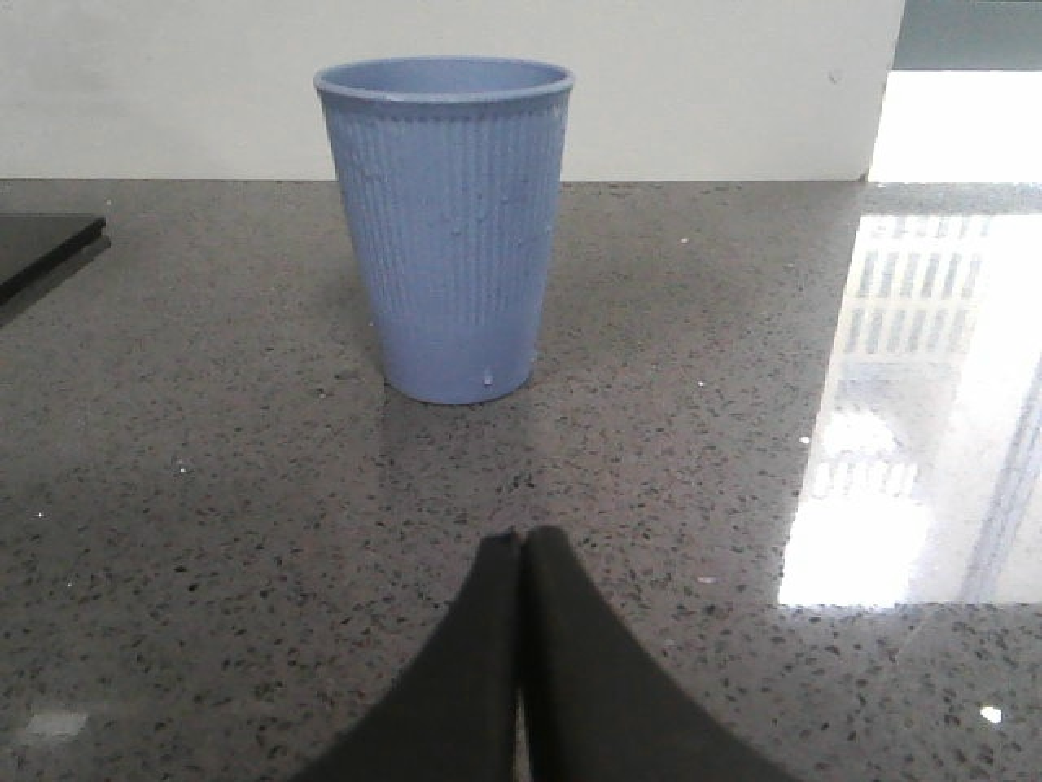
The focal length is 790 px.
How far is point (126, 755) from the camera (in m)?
0.163
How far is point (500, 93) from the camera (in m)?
0.225
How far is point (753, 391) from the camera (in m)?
0.295
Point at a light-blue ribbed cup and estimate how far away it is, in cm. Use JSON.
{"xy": [446, 145], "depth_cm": 22.7}
